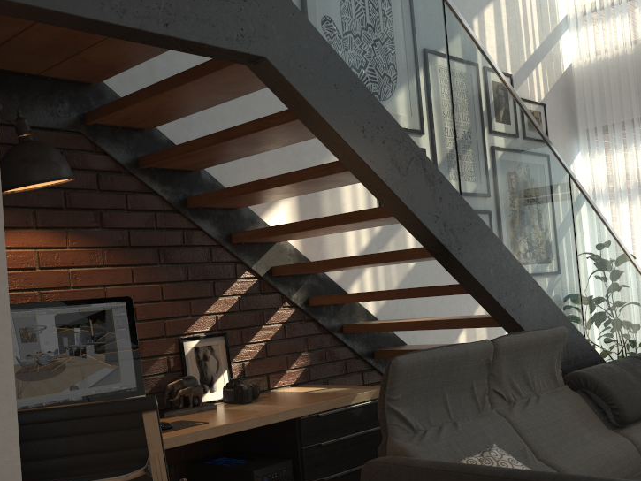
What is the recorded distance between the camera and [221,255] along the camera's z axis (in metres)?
3.90

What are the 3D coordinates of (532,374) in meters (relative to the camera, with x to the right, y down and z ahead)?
(0.93, 0.58, 3.37)

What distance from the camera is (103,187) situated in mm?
3478

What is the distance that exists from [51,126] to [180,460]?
1.58 metres

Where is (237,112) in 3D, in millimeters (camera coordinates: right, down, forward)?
(-426, -655, 4074)

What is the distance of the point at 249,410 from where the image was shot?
133 inches

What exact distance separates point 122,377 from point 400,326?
155cm

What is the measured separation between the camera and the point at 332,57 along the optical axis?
111 inches

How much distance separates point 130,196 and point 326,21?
49.7 inches

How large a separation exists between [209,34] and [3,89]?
120cm

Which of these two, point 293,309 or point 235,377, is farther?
point 293,309

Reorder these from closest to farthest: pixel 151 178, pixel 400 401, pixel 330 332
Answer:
pixel 400 401
pixel 151 178
pixel 330 332

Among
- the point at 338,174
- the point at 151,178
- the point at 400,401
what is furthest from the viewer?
the point at 151,178

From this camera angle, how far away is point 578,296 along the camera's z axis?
4.10m

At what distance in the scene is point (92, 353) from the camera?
125 inches

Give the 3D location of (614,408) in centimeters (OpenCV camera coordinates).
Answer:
(131, 75, 343)

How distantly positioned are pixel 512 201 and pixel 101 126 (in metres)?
1.91

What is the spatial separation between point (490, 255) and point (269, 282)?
3.99ft

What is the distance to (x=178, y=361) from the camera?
365cm

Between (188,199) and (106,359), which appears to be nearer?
(106,359)

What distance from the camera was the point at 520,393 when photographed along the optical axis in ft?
10.7

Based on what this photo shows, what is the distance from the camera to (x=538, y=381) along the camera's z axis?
341cm

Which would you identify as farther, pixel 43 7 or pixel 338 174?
pixel 338 174
